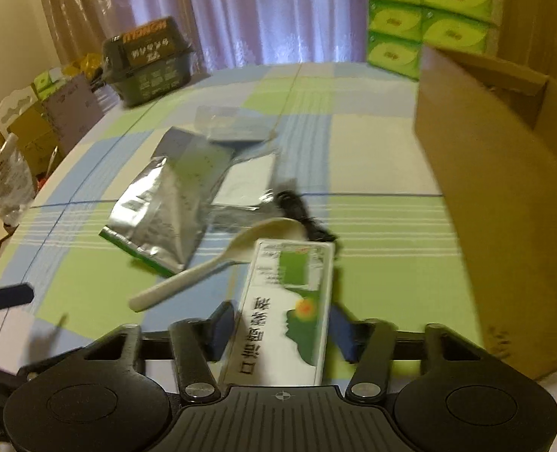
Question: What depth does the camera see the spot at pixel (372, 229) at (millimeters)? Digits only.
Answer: 240

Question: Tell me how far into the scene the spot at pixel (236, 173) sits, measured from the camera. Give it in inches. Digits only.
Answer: 10.5

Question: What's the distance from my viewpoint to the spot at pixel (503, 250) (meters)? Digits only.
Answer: 0.138

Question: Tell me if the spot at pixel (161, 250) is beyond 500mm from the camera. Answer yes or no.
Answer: No

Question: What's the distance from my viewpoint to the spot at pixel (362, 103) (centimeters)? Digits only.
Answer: 40.9

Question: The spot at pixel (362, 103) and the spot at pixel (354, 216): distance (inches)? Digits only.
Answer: 10.0

